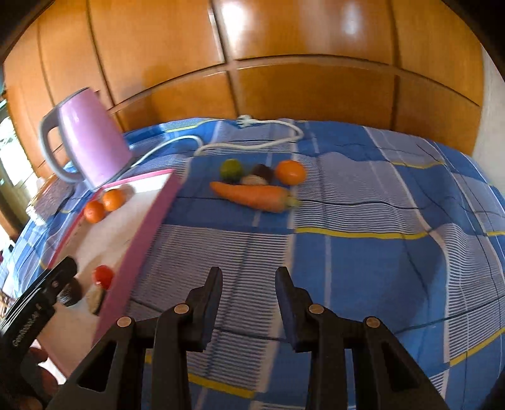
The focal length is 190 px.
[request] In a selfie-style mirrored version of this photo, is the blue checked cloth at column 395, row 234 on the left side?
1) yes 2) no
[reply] 1
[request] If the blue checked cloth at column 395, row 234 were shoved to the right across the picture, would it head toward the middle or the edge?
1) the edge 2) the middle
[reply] 1
